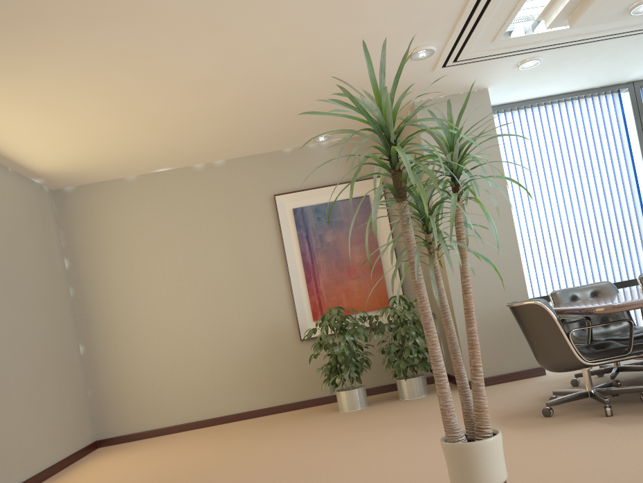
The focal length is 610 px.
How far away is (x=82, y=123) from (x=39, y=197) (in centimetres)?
182

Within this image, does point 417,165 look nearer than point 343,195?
Yes

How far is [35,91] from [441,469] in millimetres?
3929

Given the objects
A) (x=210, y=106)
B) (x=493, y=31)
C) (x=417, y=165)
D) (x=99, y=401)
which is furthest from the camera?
(x=99, y=401)

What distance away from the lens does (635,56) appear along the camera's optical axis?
6.42 m

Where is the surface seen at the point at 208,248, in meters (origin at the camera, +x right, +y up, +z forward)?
(-1.32, -0.09, 7.20)

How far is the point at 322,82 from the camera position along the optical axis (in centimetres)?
555

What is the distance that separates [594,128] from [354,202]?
296 cm

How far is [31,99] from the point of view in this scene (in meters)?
4.81

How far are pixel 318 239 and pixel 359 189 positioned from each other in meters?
0.77

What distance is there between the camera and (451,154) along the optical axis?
250 centimetres

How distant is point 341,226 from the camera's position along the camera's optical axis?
23.7 feet

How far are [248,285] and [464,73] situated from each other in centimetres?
328

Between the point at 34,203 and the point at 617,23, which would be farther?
the point at 34,203

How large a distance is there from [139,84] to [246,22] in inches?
44.7

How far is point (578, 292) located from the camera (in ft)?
18.2

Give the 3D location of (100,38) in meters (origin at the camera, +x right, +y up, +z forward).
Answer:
(-1.43, 1.30, 4.12)

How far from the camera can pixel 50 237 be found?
22.6 feet

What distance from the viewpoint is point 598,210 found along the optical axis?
7.19 m

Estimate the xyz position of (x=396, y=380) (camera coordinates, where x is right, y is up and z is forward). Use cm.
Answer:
(80, -146, 634)

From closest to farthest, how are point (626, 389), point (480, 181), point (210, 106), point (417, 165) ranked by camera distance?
point (417, 165) → point (626, 389) → point (210, 106) → point (480, 181)

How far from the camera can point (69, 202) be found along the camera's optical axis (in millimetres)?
7241

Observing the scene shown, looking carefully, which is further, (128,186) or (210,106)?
(128,186)
